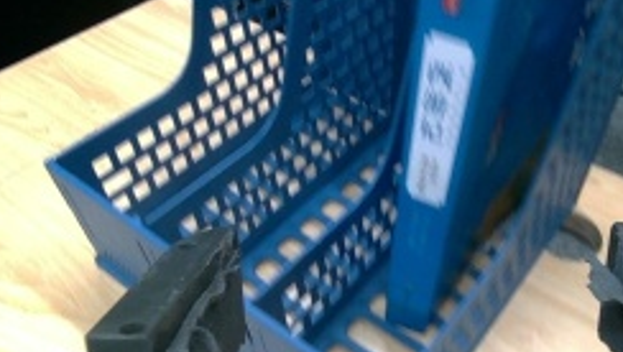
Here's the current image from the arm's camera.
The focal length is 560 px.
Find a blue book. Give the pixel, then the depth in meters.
(450, 154), 0.247 m
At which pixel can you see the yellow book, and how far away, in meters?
Yellow book not visible
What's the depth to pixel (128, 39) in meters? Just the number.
0.631
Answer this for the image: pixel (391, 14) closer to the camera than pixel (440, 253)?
No
